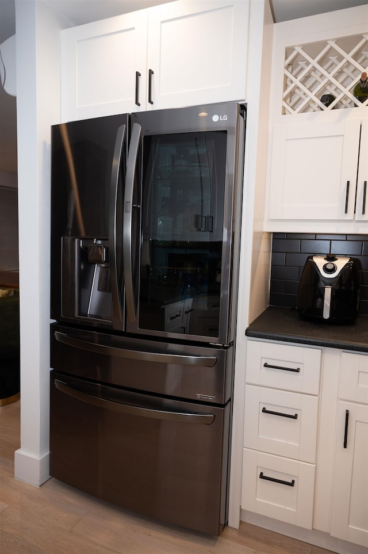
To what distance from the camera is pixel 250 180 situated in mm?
1547

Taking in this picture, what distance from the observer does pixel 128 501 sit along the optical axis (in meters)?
1.71

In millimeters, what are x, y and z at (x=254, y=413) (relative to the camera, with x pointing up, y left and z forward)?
(-615, -316, 1604)

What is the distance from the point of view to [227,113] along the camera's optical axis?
56.2 inches

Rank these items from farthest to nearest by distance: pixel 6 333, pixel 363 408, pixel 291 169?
pixel 6 333 → pixel 291 169 → pixel 363 408

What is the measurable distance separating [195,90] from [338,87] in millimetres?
681

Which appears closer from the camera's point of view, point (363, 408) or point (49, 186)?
point (363, 408)

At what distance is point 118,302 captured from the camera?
5.34ft

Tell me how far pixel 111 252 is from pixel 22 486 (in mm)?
1397

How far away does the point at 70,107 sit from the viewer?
6.14 feet

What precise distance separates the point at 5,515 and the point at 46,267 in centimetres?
122

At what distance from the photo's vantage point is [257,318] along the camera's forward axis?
182cm

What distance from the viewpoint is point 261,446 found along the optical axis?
1.60 metres

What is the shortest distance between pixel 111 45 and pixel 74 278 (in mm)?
1151

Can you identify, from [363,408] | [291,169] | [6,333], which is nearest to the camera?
[363,408]

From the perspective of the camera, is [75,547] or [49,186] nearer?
[75,547]

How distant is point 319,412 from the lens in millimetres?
1516

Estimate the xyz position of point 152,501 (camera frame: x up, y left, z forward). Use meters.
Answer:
(-1.04, 0.15, 1.65)

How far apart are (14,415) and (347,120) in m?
2.84

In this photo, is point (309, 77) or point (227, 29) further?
point (309, 77)

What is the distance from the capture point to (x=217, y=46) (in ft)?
5.07

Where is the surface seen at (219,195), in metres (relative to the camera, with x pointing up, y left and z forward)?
(0.33, -0.15, 1.47)

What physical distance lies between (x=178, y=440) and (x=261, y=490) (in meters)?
0.45
